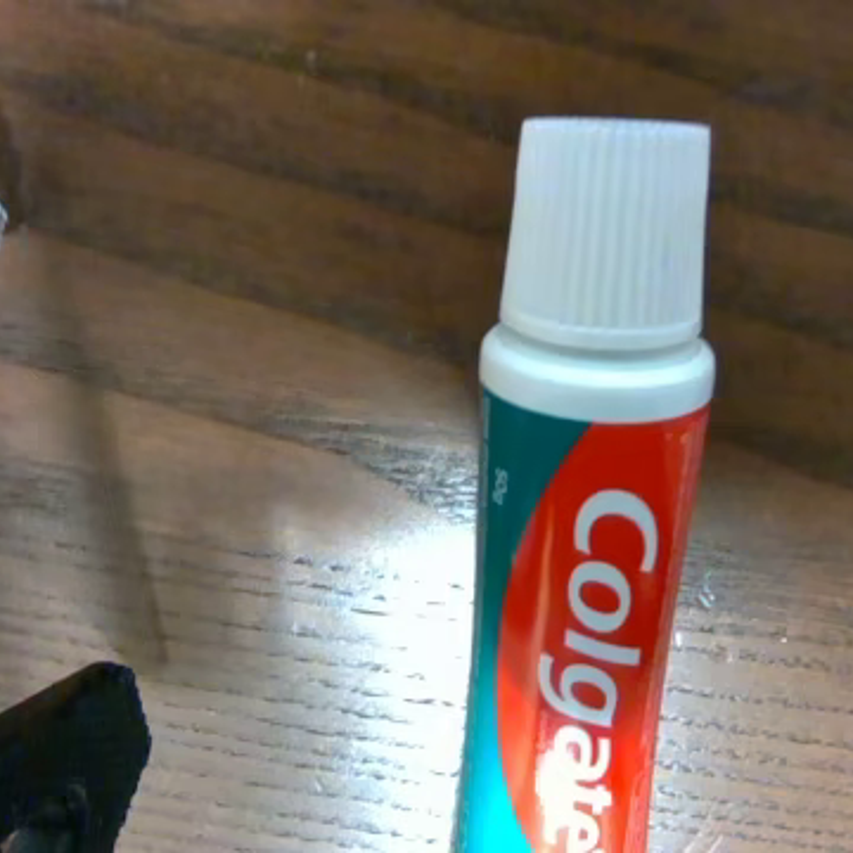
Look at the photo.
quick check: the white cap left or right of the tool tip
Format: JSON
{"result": "right"}
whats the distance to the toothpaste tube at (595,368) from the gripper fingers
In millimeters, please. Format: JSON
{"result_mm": 51}
